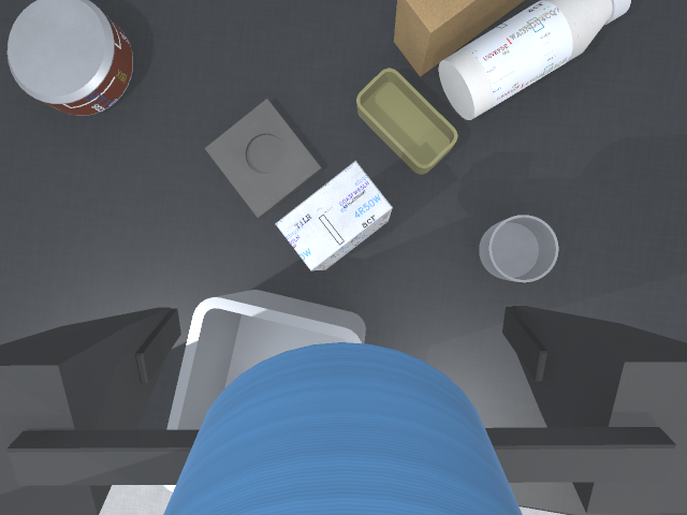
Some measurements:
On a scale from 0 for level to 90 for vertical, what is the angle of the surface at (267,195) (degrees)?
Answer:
0
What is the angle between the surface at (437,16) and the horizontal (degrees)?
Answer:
0
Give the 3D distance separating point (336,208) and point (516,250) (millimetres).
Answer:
154
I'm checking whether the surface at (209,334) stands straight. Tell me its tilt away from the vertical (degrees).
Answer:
0
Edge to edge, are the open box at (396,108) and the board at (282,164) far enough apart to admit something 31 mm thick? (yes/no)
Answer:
yes
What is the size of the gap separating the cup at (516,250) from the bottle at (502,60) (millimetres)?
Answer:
77
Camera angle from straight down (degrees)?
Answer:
4
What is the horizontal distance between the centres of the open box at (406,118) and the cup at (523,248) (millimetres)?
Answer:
125
